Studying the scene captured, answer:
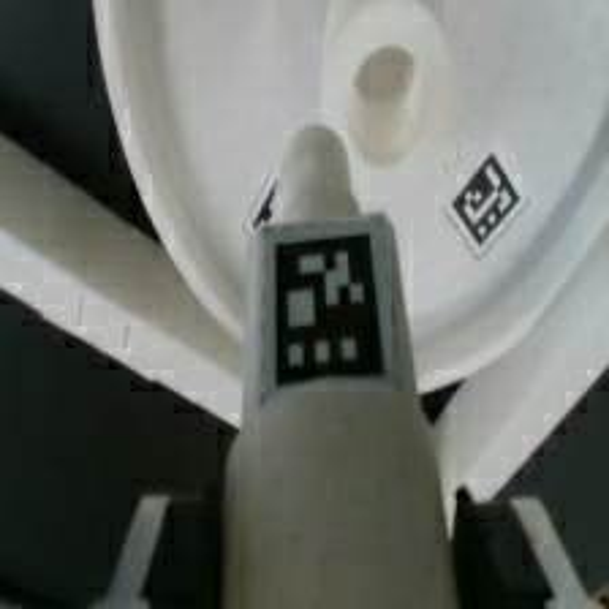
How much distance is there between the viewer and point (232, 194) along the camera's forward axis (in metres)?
0.193

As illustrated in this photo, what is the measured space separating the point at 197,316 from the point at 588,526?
10.40 inches

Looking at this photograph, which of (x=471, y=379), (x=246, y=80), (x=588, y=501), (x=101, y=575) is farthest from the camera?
(x=101, y=575)

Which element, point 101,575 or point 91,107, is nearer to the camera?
point 91,107

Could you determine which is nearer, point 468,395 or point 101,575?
point 468,395

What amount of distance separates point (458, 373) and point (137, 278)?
0.154 metres

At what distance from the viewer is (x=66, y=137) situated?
0.193 meters

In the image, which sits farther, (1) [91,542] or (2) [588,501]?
(1) [91,542]

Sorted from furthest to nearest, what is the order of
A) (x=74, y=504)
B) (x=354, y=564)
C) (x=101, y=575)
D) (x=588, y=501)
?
(x=101, y=575), (x=74, y=504), (x=588, y=501), (x=354, y=564)

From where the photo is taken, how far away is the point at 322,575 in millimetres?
64

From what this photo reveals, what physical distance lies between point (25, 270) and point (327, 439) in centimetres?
17.3

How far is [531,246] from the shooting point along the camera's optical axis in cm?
19.1

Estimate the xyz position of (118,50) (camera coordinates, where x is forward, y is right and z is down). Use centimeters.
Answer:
(15.9, -7.0, -5.2)

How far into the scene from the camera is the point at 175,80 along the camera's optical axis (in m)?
0.173

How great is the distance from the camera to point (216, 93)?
0.572 feet

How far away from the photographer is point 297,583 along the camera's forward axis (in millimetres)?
64

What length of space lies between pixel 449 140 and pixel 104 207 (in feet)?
0.520

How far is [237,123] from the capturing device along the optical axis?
179mm

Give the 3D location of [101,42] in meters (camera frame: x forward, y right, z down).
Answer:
(0.156, -0.075, -0.053)

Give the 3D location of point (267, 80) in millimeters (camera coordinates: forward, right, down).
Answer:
(171, -16, -49)

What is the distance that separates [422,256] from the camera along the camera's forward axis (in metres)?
0.200

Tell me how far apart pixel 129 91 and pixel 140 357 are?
0.238ft

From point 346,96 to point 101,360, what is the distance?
0.584 feet
